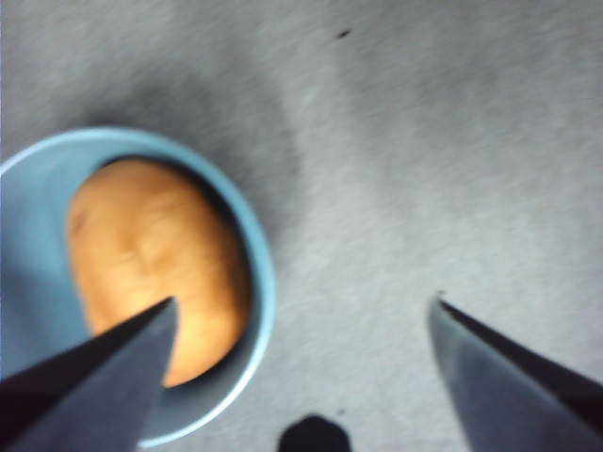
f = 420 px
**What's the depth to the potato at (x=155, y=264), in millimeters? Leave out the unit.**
155

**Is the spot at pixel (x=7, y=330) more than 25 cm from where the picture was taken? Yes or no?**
No.

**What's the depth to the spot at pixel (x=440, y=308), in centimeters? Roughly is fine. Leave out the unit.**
12

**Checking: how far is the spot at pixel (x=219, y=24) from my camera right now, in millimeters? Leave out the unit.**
200

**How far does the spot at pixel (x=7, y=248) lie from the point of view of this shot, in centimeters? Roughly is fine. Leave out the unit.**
18

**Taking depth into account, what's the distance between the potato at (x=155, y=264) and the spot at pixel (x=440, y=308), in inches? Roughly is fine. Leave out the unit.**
4

